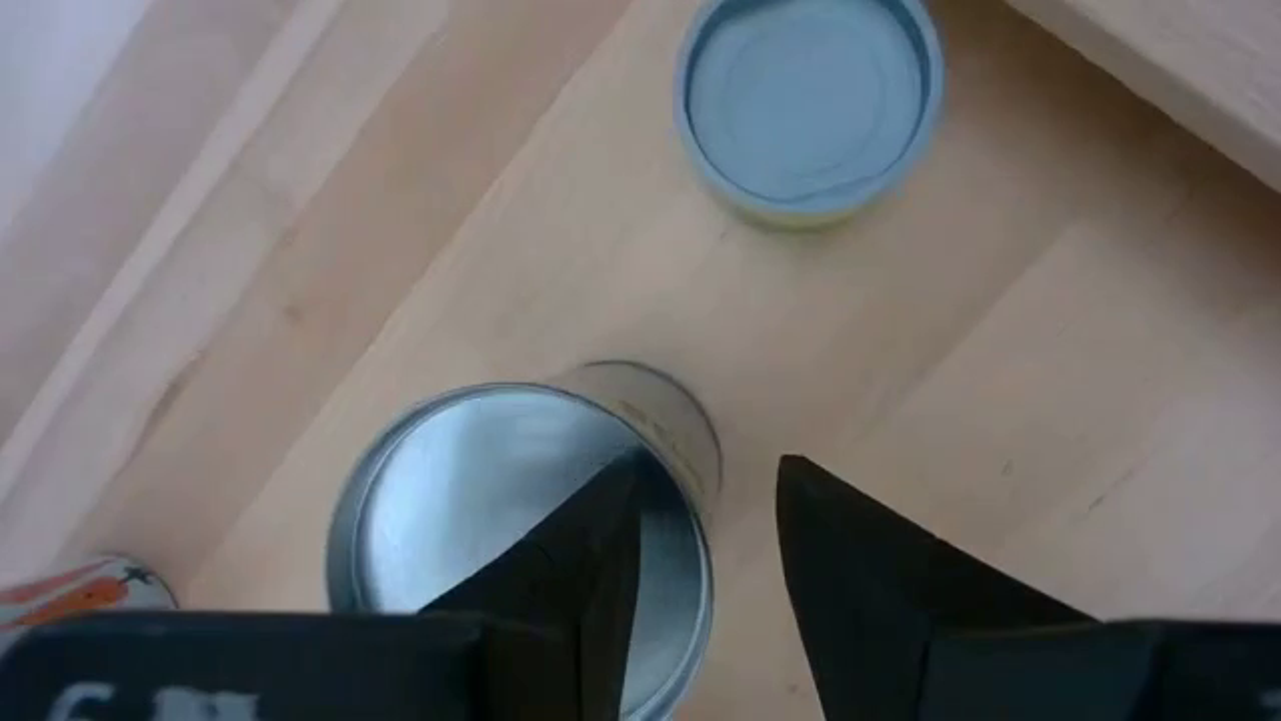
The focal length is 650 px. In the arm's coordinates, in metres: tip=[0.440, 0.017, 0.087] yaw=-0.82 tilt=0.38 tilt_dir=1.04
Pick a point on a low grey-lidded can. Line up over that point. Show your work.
Low grey-lidded can: pixel (483, 459)
Going straight down, the gripper lands at: (714, 434)
Offset right in the image ~ -0.040 m
Offset up in the image ~ 0.003 m
Image right, in the arm's axes = (cos(yaw), sin(yaw)) = (cos(-0.82), sin(-0.82)) = (0.682, -0.731)
Image up, in the arm's axes = (-sin(yaw), cos(yaw)) = (0.731, 0.682)
Move = offset right * image right + offset up * image up = -0.040 * (0.682, -0.731) + 0.003 * (0.731, 0.682) = (-0.025, 0.031) m
Goal = tip + move = (0.440, 0.017) + (-0.025, 0.031) = (0.415, 0.048) m
Length of the move = sqrt((-0.025)**2 + 0.031**2) = 0.040 m
Lined up before the move (within 0.02 m)? 0.040 >= 0.02, so no
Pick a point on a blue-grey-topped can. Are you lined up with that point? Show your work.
Blue-grey-topped can: pixel (807, 73)
Going straight down, the gripper lands at: (714, 434)
Offset right in the image ~ 0.024 m
Offset up in the image ~ 0.095 m
Image right, in the arm's axes = (cos(yaw), sin(yaw)) = (cos(-0.82), sin(-0.82)) = (0.682, -0.731)
Image up, in the arm's axes = (-sin(yaw), cos(yaw)) = (0.731, 0.682)
Move = offset right * image right + offset up * image up = 0.024 * (0.682, -0.731) + 0.095 * (0.731, 0.682) = (0.086, 0.047) m
Goal = tip + move = (0.440, 0.017) + (0.086, 0.047) = (0.526, 0.064) m
Length of the move = sqrt(0.086**2 + 0.047**2) = 0.098 m
Lined up (within 0.02 m)? 0.098 >= 0.02, so no
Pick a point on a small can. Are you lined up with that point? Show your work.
Small can: pixel (105, 583)
Going straight down, the gripper lands at: (714, 434)
Offset right in the image ~ -0.208 m
Offset up in the image ~ -0.053 m
Image right, in the arm's axes = (cos(yaw), sin(yaw)) = (cos(-0.82), sin(-0.82)) = (0.682, -0.731)
Image up, in the arm's axes = (-sin(yaw), cos(yaw)) = (0.731, 0.682)
Move = offset right * image right + offset up * image up = -0.208 * (0.682, -0.731) + (-0.053) * (0.731, 0.682) = (-0.181, 0.116) m
Goal = tip + move = (0.440, 0.017) + (-0.181, 0.116) = (0.259, 0.133) m
Length of the move = sqrt((-0.181)**2 + 0.116**2) = 0.215 m
Lined up (within 0.02 m)? 0.215 >= 0.02, so no
